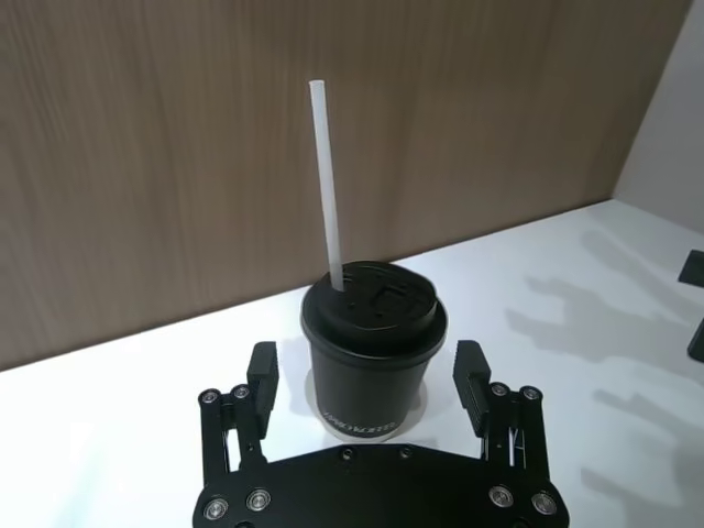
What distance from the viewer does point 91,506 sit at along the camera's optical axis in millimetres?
247

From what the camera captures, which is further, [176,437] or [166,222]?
[166,222]

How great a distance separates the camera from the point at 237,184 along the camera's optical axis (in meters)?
0.36

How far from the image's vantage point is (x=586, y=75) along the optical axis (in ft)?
1.77

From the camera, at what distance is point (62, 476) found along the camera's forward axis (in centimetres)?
25.9

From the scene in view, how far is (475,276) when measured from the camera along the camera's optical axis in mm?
505

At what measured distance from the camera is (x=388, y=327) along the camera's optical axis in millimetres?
234

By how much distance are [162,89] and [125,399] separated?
22.0cm

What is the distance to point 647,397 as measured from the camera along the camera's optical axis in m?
0.37

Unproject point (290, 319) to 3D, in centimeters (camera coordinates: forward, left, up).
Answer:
(40.5, 5.6, -5.0)

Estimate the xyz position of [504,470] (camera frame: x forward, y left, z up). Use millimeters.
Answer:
(119, -43, -57)

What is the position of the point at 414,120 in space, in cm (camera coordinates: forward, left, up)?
(42.5, -6.2, 14.4)

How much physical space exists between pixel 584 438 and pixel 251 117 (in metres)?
0.35

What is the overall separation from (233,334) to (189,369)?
5.0cm

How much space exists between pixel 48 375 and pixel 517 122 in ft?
1.74

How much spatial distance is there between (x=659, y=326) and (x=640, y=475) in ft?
0.74

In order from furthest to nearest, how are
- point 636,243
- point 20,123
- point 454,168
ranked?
point 636,243
point 454,168
point 20,123

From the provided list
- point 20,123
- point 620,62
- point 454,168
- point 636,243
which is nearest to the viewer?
point 20,123

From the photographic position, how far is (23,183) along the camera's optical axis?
0.905 feet

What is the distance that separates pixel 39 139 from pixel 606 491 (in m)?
0.44

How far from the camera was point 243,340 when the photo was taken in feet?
1.23

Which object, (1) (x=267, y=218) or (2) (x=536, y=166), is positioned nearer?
(1) (x=267, y=218)

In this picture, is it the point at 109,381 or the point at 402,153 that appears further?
the point at 402,153
